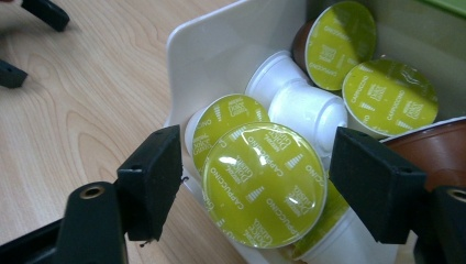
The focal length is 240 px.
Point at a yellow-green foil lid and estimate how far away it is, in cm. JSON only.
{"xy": [264, 178], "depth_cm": 10.2}
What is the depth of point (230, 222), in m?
0.100
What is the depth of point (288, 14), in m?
0.144
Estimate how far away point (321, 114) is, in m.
0.130
